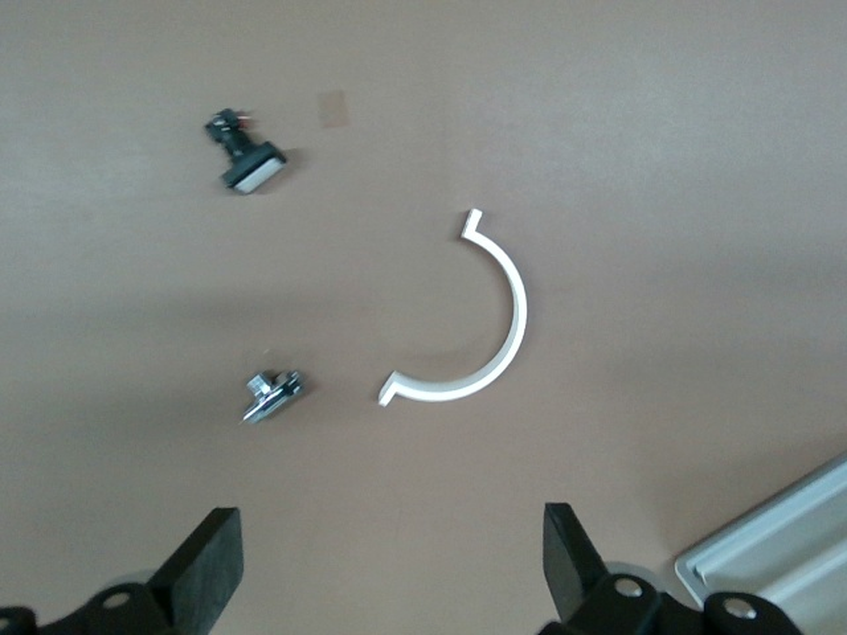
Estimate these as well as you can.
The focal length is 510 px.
Report the depth value at the small metal fitting @ (271,393). A rough figure will do. Use a full sentence. The camera is separated from the small metal fitting @ (271,393) by 465 mm.
The distance from the gripper fingertips to the white curved strip is what? A rough figure will do. Use a full sentence. The gap from the gripper tips to the white curved strip is around 306 mm.
Left or right of the claw is the small metal fitting @ (271,393)? Use a full sentence. Horizontally, the small metal fitting @ (271,393) is offset from the gripper to the left.
